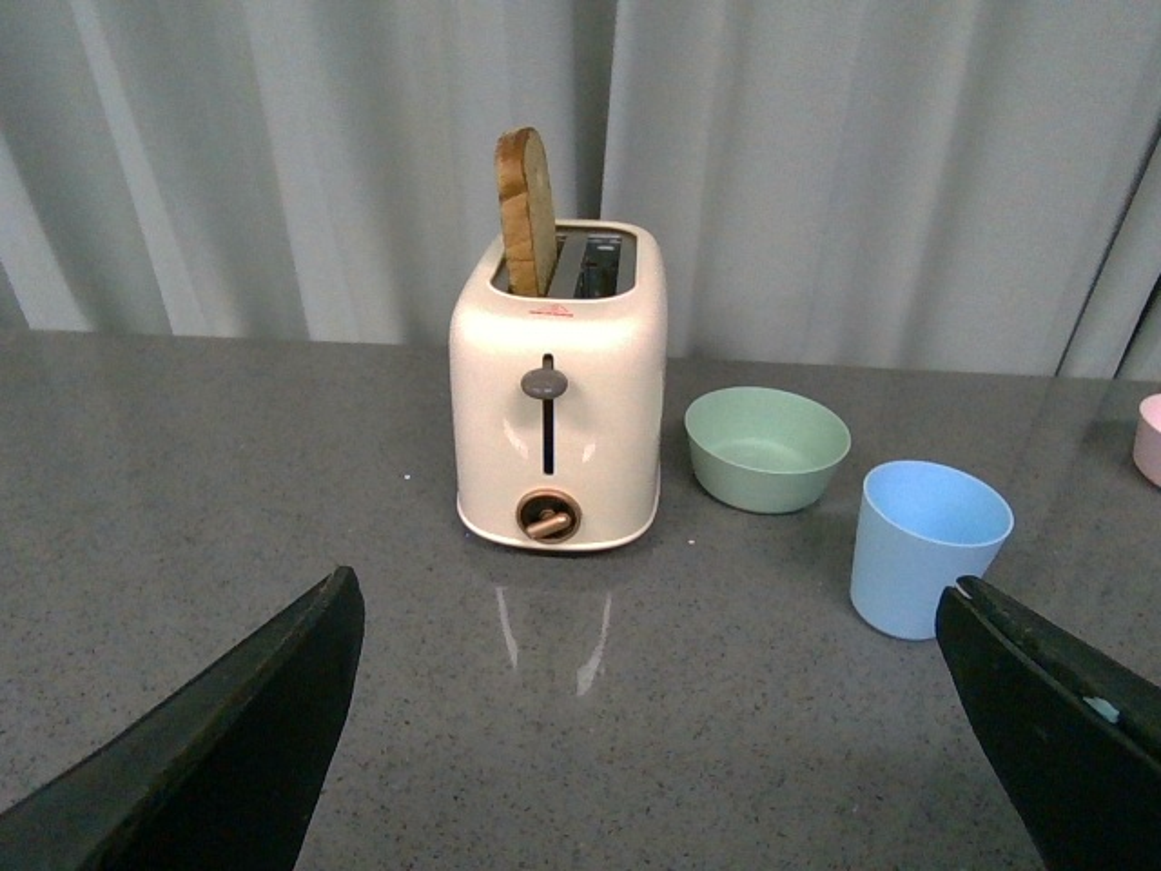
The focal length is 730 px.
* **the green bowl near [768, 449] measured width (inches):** 5
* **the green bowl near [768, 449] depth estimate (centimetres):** 58
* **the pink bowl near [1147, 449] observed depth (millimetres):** 560
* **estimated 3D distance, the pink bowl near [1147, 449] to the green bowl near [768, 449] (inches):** 12
